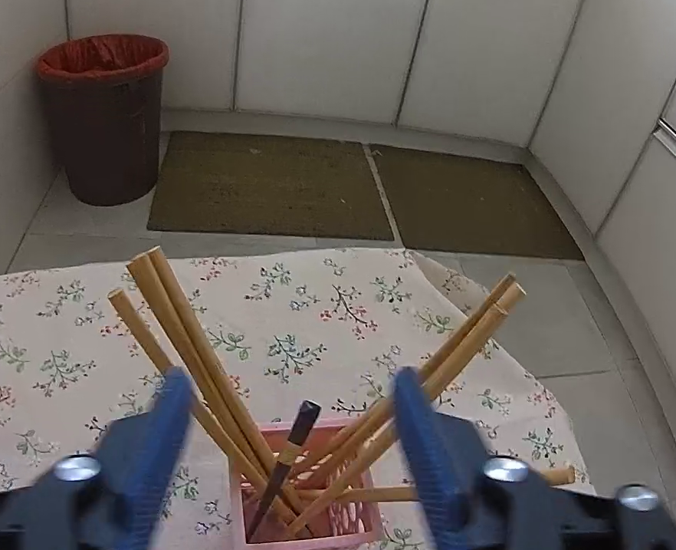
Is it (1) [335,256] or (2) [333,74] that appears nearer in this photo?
(1) [335,256]

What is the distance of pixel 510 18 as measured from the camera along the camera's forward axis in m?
0.95

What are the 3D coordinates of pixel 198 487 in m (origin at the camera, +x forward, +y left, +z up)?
(0.311, 0.099, -0.157)

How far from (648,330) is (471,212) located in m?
0.50

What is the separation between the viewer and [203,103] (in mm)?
1043

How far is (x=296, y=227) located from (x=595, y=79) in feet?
2.58

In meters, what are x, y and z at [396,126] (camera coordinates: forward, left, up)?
(1.162, -0.154, 0.376)

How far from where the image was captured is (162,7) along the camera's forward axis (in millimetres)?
845

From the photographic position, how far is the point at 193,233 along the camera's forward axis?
870 mm

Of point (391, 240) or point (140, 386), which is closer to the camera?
point (140, 386)

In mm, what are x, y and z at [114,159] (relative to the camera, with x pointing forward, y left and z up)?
(815, 425, 222)

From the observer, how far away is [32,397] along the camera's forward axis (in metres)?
0.32

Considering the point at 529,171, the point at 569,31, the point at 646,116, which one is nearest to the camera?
the point at 646,116

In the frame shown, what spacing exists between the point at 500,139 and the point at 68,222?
43.14 inches

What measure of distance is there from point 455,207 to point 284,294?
753 mm

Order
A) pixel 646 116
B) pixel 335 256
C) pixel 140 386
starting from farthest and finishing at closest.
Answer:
pixel 646 116
pixel 335 256
pixel 140 386

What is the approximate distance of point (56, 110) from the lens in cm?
71.8

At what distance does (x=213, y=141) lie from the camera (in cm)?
109.7

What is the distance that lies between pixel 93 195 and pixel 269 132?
46.9cm

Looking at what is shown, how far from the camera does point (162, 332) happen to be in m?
0.39

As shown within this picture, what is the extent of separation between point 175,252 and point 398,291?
1.660 ft

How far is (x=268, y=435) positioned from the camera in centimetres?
25.6

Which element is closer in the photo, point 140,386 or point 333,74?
point 140,386
